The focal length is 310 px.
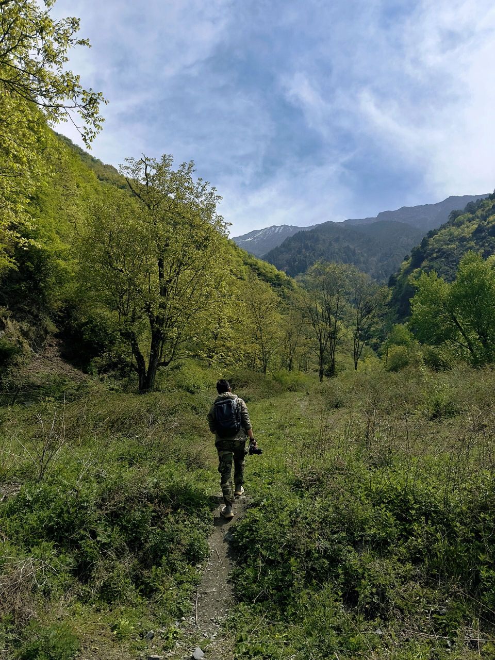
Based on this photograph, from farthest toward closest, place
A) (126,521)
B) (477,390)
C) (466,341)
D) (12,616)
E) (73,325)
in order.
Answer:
(466,341)
(73,325)
(477,390)
(126,521)
(12,616)

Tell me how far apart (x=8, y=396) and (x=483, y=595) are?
15104 mm

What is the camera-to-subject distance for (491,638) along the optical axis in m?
3.33

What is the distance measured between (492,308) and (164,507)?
30385mm

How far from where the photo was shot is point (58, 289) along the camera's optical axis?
1894 cm

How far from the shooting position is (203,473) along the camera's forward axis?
24.9ft

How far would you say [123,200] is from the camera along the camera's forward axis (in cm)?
1609

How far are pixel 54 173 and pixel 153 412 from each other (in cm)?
822

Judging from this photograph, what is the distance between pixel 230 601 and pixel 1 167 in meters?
11.8

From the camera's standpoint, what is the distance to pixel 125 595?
4098 mm

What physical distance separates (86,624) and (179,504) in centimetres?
224

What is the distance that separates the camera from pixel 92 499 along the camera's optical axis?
4.86 m

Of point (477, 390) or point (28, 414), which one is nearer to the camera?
point (28, 414)

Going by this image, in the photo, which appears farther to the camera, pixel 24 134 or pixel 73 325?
pixel 73 325

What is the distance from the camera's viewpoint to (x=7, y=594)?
339 centimetres

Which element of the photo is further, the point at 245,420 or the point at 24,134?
the point at 24,134

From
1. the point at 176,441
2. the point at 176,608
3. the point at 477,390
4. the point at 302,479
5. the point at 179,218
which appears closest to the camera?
the point at 176,608

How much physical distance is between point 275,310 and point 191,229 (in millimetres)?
18914

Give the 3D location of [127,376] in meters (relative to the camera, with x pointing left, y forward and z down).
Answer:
(7.21, 18.80, 2.80)

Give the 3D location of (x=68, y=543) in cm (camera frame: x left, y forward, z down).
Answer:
(253, 443, 302)

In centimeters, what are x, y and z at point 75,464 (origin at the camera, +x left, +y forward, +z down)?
(314, 571, 245)

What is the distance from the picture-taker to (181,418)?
36.3 feet

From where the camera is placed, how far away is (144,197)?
16078 mm
